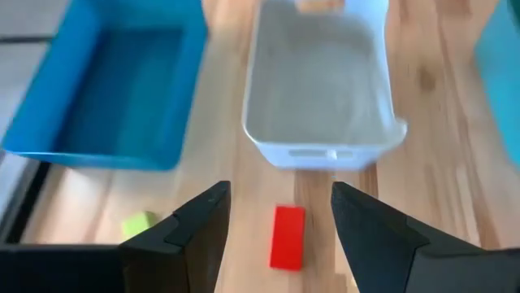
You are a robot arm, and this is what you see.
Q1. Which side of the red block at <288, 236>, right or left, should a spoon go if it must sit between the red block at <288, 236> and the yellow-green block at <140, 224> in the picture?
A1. Left.

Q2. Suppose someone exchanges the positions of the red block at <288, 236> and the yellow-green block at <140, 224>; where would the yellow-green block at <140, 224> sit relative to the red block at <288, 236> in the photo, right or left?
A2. Right.

